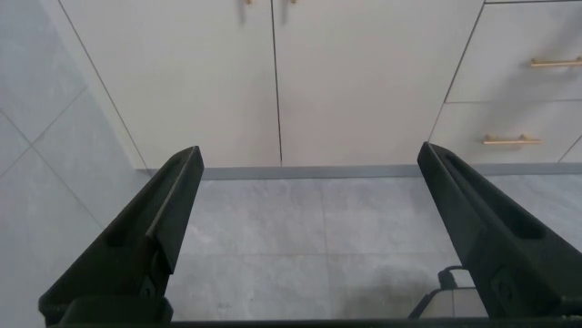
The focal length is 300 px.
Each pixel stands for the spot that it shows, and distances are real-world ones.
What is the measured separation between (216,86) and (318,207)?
468 millimetres

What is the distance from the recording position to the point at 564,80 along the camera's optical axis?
691 millimetres

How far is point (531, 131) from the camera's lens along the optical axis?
2.642 feet

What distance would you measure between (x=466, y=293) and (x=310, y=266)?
0.389 meters

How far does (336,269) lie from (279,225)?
208 mm

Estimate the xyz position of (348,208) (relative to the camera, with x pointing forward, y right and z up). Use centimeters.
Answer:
(90.4, 18.2, -12.4)

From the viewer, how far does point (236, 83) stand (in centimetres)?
67.8

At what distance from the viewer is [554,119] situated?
0.778 m

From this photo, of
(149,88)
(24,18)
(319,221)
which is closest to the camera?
(24,18)

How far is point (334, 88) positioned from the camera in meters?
0.692

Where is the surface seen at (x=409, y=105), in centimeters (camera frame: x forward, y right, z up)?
(72.8, 30.1, 15.8)

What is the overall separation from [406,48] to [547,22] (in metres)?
0.291

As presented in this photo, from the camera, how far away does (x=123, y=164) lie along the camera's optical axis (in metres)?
0.812

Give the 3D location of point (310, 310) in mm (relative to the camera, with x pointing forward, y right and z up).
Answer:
(705, 50, -345)

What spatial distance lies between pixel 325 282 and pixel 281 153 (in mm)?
370

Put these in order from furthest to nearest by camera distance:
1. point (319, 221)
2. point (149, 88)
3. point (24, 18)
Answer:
point (319, 221), point (149, 88), point (24, 18)

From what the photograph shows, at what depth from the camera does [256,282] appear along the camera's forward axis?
0.752m

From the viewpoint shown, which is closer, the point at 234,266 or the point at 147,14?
the point at 147,14

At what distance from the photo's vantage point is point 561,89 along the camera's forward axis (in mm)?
709

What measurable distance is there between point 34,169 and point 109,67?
263 mm

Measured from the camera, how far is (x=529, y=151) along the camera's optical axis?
862mm

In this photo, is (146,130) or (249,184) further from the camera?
(249,184)
